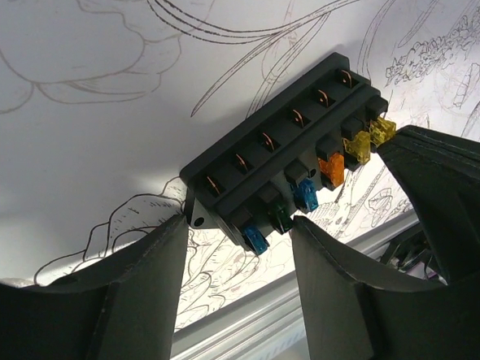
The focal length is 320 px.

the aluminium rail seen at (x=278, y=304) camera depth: 11 in.
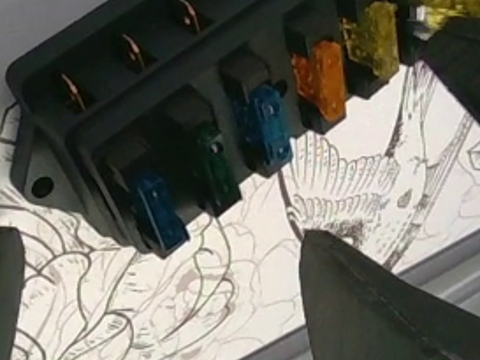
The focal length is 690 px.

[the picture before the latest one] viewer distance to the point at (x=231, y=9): 4 in.
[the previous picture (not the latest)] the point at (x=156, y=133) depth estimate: 5 in.
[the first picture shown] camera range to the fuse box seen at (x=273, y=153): 5 in.
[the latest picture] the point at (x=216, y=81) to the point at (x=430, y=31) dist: 2 in.
